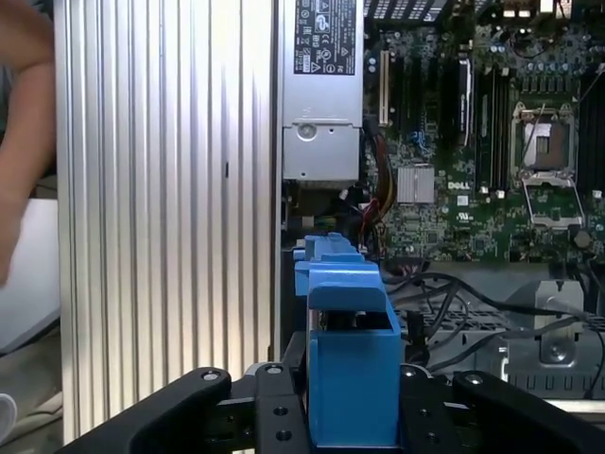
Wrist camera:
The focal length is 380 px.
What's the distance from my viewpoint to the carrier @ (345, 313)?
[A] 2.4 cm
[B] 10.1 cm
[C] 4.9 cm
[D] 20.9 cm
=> [B]
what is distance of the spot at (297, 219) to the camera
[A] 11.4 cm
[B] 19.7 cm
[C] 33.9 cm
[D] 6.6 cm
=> [C]
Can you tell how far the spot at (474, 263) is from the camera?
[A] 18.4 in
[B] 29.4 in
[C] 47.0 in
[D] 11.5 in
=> [A]
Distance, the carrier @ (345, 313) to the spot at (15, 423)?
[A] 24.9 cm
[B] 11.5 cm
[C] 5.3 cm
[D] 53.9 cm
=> [D]
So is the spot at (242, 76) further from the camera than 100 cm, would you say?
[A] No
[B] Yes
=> [A]
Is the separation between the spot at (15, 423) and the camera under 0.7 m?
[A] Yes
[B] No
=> [A]
